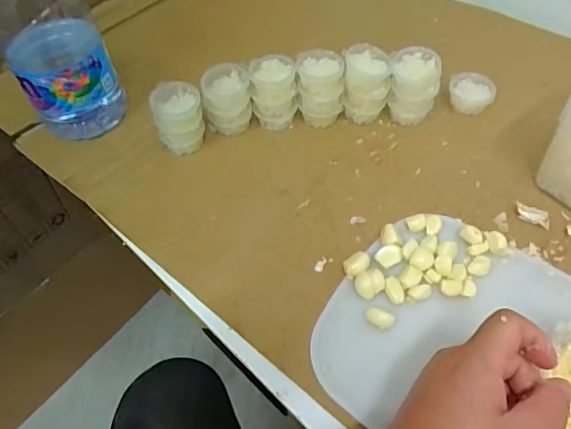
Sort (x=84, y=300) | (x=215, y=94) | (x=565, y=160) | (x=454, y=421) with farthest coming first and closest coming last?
(x=84, y=300)
(x=215, y=94)
(x=565, y=160)
(x=454, y=421)

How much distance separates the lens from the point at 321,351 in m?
0.40

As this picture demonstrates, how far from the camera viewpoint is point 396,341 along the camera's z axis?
0.40 metres

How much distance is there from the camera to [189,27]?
2.211 feet

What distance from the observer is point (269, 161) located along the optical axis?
53.9cm

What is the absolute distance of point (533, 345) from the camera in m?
0.30

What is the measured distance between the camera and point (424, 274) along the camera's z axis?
0.43 meters

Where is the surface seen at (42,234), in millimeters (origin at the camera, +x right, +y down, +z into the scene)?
(-469, 37, 937)

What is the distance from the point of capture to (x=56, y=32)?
20.69 inches

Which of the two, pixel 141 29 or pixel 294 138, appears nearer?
pixel 294 138

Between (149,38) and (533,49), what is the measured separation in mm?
498

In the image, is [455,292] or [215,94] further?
[215,94]

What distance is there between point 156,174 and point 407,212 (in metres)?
0.28

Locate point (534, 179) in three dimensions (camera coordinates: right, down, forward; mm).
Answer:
(254, -36, 492)

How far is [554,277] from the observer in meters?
0.43

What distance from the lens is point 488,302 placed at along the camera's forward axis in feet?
1.34

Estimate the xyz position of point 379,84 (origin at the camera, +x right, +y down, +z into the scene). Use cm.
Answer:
(10.2, -14.1, 52.0)

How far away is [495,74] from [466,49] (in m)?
0.06

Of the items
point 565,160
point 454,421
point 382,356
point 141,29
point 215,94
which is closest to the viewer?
point 454,421

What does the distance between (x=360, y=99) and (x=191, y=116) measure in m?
0.18

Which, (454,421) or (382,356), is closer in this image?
(454,421)

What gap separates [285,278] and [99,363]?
0.85 m

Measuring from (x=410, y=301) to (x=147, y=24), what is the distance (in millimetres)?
510
